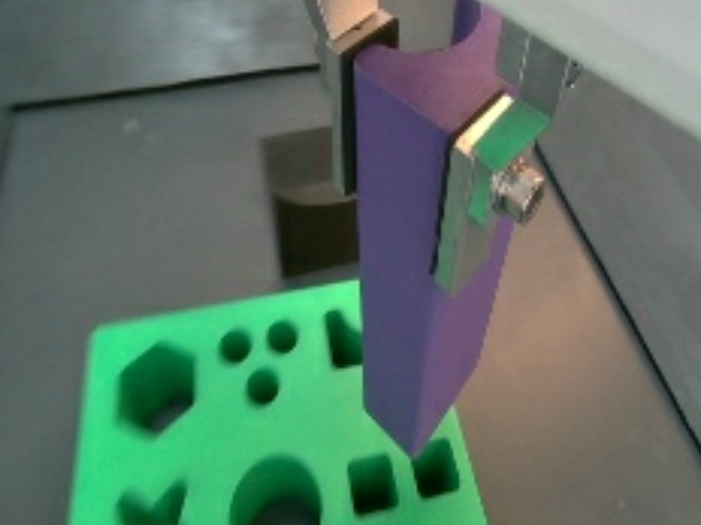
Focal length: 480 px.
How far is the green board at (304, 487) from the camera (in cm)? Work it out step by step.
Actual size ≈ 23.4 cm
Endpoints: (74, 487), (475, 487)
Size in the image = 475 − 74 = 401 px
Depth = focal length × actual size ÷ size in the image = 480 × 23.4 ÷ 401 = 28.0 cm
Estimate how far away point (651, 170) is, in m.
0.428
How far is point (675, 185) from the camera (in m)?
0.410
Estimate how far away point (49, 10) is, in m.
0.581
